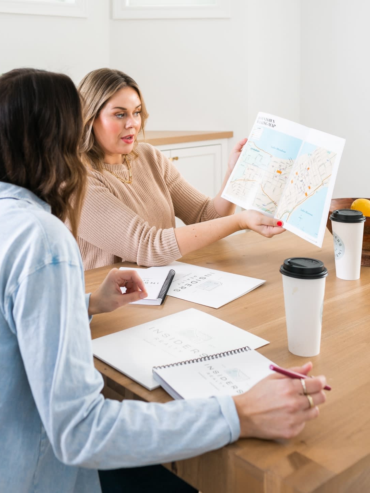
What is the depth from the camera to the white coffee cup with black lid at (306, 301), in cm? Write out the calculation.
Edge pixels: (303, 257), (303, 357)
True size parallel to the image plane ≈ 17.3 cm
Size in pixels = 357 - 257 = 100 px
Focal length ≈ 590 px
Depth = focal length × true size / size in pixels = 590 × 17.3 / 100 = 102.1 cm
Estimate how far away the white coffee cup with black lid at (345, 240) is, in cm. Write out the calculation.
Edge pixels: (347, 209), (347, 280)
True size parallel to the image plane ≈ 17.3 cm
Size in pixels = 280 - 209 = 71 px
Depth = focal length × true size / size in pixels = 590 × 17.3 / 71 = 143.8 cm
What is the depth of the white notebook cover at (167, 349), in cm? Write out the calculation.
Edge pixels: (92, 342), (267, 343)
True size parallel to the image plane ≈ 31.9 cm
Size in pixels = √((267 - 92)² + (343 - 342)²) = 175 px
Depth = focal length × true size / size in pixels = 590 × 31.9 / 175 = 107.5 cm
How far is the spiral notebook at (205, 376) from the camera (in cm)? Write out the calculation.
Edge pixels: (161, 387), (272, 362)
True size parallel to the image plane ≈ 17.8 cm
Size in pixels = √((272 - 161)² + (387 - 362)²) = 114 px
Depth = focal length × true size / size in pixels = 590 × 17.8 / 114 = 92.1 cm
